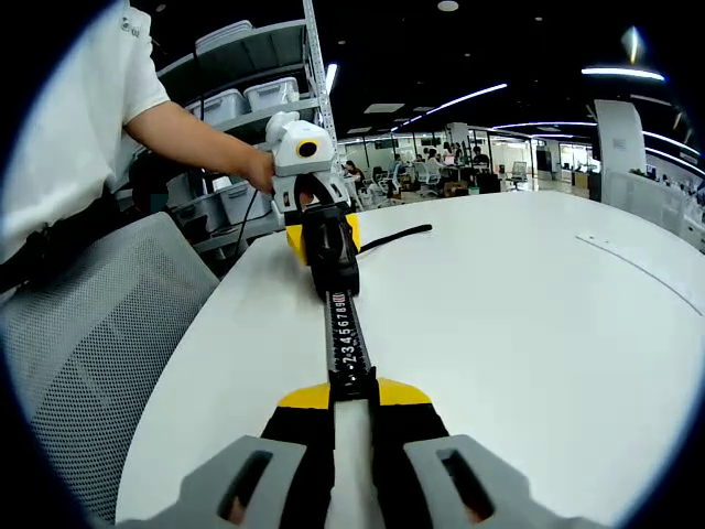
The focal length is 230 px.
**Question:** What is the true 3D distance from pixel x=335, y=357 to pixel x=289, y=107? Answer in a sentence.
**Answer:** Between pixel x=335, y=357 and pixel x=289, y=107, the distance is 108.1 cm.

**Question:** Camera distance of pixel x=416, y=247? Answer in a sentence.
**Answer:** The scene depth at pixel x=416, y=247 is 32.0 cm.

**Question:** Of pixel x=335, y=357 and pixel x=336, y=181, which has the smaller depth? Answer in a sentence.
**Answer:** For pixel x=335, y=357 versus pixel x=336, y=181, closer to the camera is pixel x=335, y=357.

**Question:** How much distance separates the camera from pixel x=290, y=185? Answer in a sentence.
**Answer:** Judging by eye, pixel x=290, y=185 is 27.5 cm from the camera.

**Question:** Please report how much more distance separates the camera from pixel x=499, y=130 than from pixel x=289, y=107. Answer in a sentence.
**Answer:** Pixel x=499, y=130 is farther from the camera than pixel x=289, y=107 by 360.8 cm.

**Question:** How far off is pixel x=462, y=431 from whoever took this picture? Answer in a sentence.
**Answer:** Pixel x=462, y=431 has a depth from the camera of 8.6 cm.

